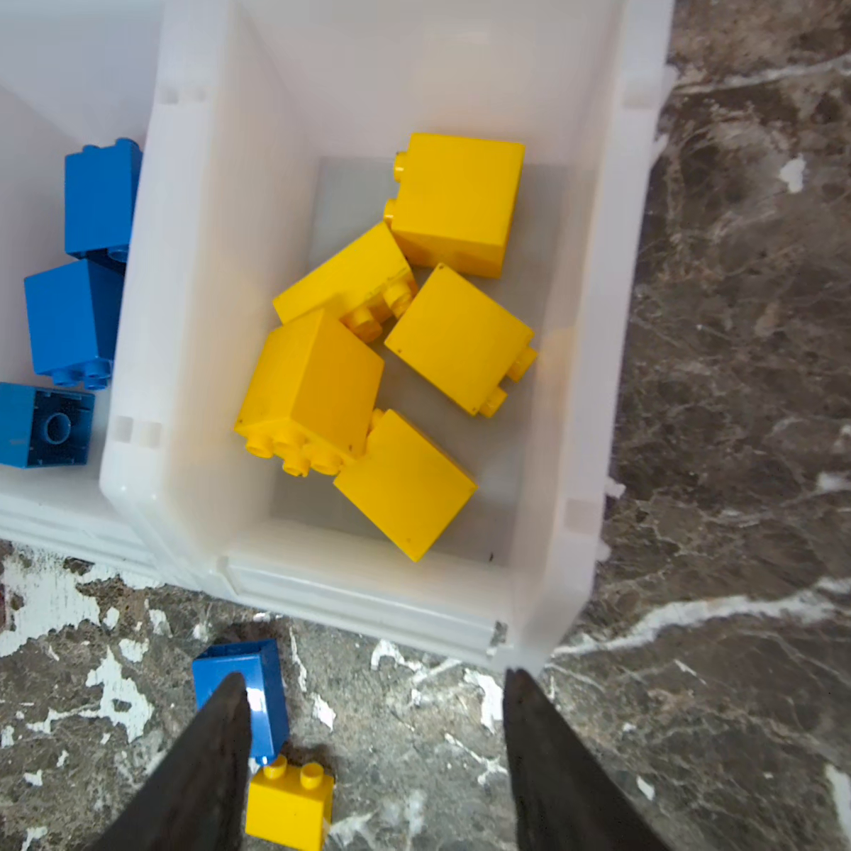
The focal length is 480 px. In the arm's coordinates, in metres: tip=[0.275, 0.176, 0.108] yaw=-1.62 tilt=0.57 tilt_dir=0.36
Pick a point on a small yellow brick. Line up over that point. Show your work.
Small yellow brick: at (408, 486)
Spot straight below the gripper: (413, 607)
Error right in the image ≈ -0.003 m
Error up in the image ≈ 0.035 m
Image right, in the arm's axes = (cos(yaw), sin(yaw)) = (cos(-1.62), sin(-1.62)) = (-0.049, -0.999)
Image up, in the arm's axes = (-sin(yaw), cos(yaw)) = (0.999, -0.049)
Move = error right × image right + error up × image up = -0.003 × (-0.049, -0.999) + 0.035 × (0.999, -0.049) = (0.035, 0.001) m
New position = tip + move = (0.275, 0.176) + (0.035, 0.001) = (0.310, 0.177) m
Distance to move = √(0.035² + 0.001²) = 0.035 m
Lined up before the move (within 0.02 m)? 0.035 ≥ 0.02, so no
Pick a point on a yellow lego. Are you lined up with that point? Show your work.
Yellow lego: at (450, 214)
Spot straight below the gripper: (413, 607)
Error right in the image ≈ 0.013 m
Error up in the image ≈ 0.119 m
Image right, in the arm's axes = (cos(yaw), sin(yaw)) = (cos(-1.62), sin(-1.62)) = (-0.049, -0.999)
Image up, in the arm's axes = (-sin(yaw), cos(yaw)) = (0.999, -0.049)
Move = error right × image right + error up × image up = 0.013 × (-0.049, -0.999) + 0.119 × (0.999, -0.049) = (0.118, -0.019) m
New position = tip + move = (0.275, 0.176) + (0.118, -0.019) = (0.393, 0.157) m
Distance to move = √(0.118² + (-0.019)²) = 0.120 m
Lined up (within 0.02 m)? 0.120 ≥ 0.02, so no
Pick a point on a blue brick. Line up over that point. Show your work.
Blue brick: at (72, 293)
Spot straight below the gripper: (413, 607)
Error right in the image ≈ -0.137 m
Error up in the image ≈ 0.105 m
Image right, in the arm's axes = (cos(yaw), sin(yaw)) = (cos(-1.62), sin(-1.62)) = (-0.049, -0.999)
Image up, in the arm's axes = (-sin(yaw), cos(yaw)) = (0.999, -0.049)
Move = error right × image right + error up × image up = -0.137 × (-0.049, -0.999) + 0.105 × (0.999, -0.049) = (0.112, 0.132) m
New position = tip + move = (0.275, 0.176) + (0.112, 0.132) = (0.387, 0.308) m
Distance to move = √(0.112² + 0.132²) = 0.173 m
Lined up before the move (within 0.02 m)? 0.173 ≥ 0.02, so no
